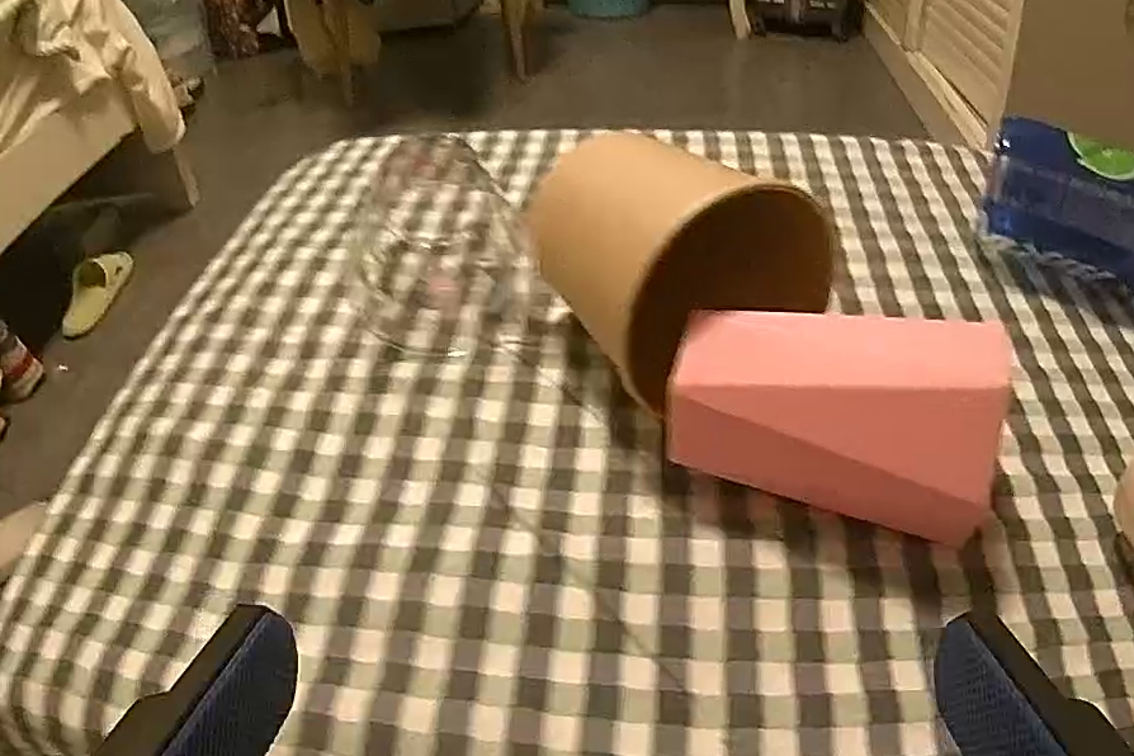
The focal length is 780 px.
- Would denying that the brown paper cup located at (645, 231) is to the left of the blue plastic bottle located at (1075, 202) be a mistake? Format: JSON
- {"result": "yes"}
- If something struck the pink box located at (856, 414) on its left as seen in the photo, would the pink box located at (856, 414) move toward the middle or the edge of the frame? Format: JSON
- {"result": "the edge"}
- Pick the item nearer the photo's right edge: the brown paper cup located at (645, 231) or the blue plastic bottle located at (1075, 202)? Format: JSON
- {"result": "the blue plastic bottle"}
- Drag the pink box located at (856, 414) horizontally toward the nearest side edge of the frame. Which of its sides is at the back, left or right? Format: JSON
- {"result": "left"}
